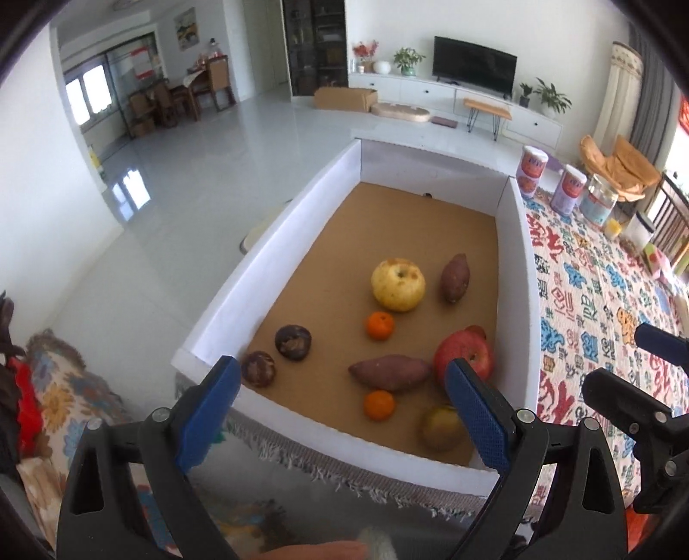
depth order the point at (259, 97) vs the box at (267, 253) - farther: the point at (259, 97)
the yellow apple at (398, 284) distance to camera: 0.303 meters
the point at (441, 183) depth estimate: 0.448 meters
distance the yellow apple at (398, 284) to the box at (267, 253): 0.153 meters
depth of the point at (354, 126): 2.092 meters
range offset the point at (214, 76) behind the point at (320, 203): 2.178 meters
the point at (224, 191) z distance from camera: 1.550 meters
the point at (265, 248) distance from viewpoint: 0.279 meters
